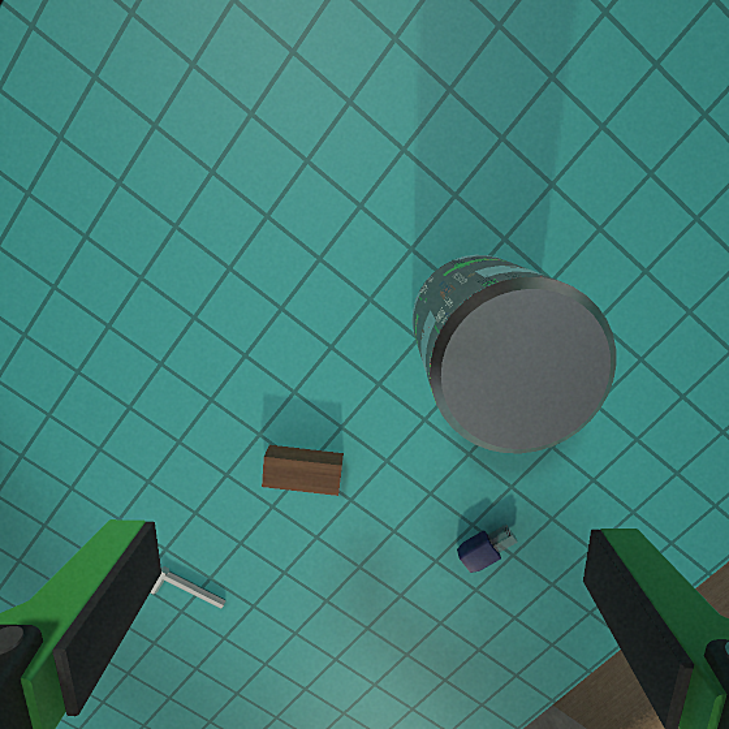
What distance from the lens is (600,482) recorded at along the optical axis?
1.100 feet

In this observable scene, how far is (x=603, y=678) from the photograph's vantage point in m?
1.51

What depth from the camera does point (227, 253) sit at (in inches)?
11.70

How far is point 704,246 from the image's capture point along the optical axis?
11.44 inches

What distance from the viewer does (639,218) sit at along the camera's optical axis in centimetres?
28.7

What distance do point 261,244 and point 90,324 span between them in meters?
0.12

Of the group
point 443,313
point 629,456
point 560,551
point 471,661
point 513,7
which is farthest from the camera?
point 471,661

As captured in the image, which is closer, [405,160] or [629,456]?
[405,160]

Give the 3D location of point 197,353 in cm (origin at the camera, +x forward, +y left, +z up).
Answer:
(31.5, 10.4, 0.7)

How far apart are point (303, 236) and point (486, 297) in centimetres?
13.8

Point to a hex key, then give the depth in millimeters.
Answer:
[188,587], 359 millimeters

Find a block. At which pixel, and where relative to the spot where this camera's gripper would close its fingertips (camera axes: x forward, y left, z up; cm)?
(302,470), offset (21.5, 4.0, -2.9)

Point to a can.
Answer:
[512,353]

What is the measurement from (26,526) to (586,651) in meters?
0.41

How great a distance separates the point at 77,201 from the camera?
0.29 metres

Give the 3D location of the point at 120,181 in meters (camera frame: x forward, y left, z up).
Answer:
(0.287, 0.138, 0.103)

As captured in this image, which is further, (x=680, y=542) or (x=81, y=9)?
(x=680, y=542)

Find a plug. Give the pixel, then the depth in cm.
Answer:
[484, 548], 33.6 cm

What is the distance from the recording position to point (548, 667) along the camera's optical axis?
14.98 inches

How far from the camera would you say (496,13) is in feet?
0.85

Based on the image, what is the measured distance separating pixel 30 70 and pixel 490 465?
348 millimetres
